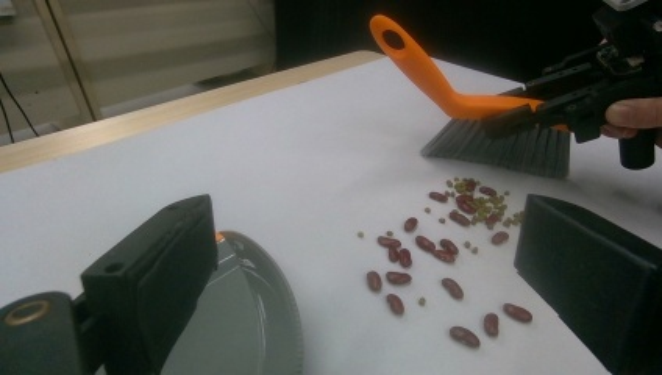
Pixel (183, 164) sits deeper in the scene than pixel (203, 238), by 9.3 inches.
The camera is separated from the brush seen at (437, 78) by 11.6 inches.
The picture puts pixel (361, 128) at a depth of 15.7 inches.
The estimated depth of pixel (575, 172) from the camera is 13.7 inches.
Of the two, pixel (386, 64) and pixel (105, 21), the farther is pixel (105, 21).
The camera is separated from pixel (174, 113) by 17.2 inches.
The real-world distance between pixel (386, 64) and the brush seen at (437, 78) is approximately 12.8 inches.
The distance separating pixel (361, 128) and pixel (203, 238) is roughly 13.1 inches.
